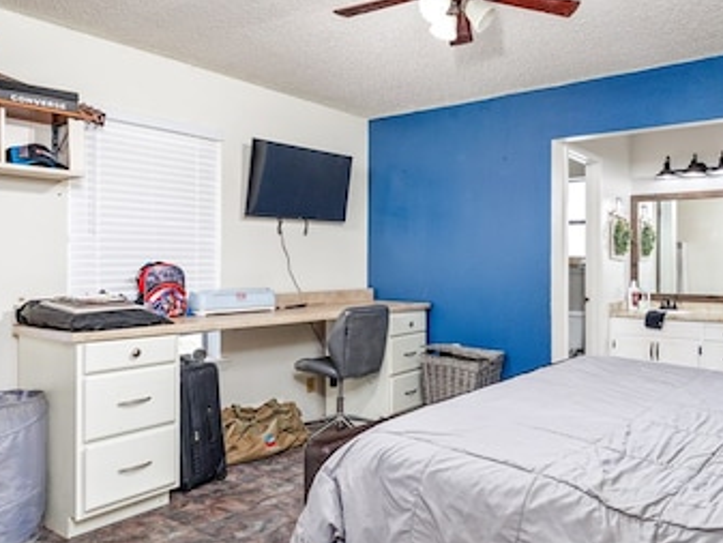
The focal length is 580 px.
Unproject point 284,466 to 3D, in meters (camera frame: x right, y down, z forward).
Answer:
(-0.41, 1.15, 3.60)

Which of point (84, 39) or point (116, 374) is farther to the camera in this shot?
point (84, 39)

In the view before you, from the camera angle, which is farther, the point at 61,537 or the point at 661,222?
the point at 661,222

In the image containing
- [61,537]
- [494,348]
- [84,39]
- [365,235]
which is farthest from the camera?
[365,235]

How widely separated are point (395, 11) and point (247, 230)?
1928 mm

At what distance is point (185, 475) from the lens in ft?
10.7

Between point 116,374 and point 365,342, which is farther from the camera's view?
point 365,342

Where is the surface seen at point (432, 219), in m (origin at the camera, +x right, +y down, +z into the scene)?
(0.58, -0.40, 4.52)

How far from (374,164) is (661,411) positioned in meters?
3.53

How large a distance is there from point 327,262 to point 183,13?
6.93 feet

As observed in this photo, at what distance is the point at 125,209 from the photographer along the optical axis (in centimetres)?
366

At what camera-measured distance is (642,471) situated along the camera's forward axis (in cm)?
135

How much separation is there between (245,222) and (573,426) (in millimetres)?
2972

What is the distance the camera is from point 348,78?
153 inches

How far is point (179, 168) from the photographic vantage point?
3879 mm

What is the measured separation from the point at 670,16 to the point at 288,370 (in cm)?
332

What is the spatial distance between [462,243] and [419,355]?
35.6 inches

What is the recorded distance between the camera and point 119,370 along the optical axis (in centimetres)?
293

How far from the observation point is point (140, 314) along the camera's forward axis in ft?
10.0

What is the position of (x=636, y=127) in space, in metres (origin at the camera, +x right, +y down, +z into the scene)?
(1.72, -0.90, 3.37)

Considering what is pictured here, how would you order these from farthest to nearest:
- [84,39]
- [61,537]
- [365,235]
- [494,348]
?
[365,235]
[494,348]
[84,39]
[61,537]

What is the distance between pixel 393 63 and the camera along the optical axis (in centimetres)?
352

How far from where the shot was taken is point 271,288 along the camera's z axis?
4276 millimetres
